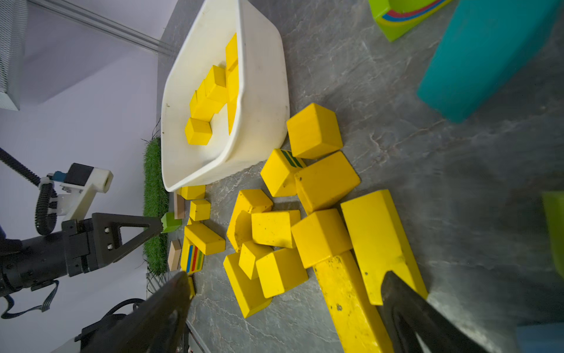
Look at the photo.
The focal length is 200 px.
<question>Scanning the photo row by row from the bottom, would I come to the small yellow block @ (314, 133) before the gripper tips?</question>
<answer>no</answer>
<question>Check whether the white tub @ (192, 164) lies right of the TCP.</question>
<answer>no</answer>
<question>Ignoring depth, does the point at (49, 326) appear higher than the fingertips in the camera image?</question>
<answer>no</answer>
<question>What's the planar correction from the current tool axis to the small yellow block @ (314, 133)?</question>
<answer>21 millimeters to the right and 48 millimeters up</answer>
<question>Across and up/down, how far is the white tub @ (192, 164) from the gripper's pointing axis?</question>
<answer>159 millimeters to the left and 55 millimeters down</answer>
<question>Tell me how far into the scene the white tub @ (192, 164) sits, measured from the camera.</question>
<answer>343 millimeters</answer>
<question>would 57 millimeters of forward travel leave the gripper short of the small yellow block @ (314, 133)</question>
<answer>yes</answer>
